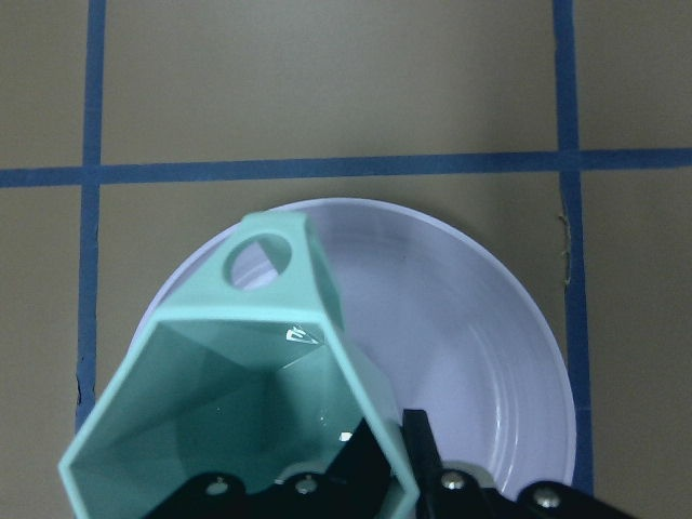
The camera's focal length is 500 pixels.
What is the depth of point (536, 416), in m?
0.220
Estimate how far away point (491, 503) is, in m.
0.104
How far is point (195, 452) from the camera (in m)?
0.168
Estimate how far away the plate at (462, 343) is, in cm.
23.1
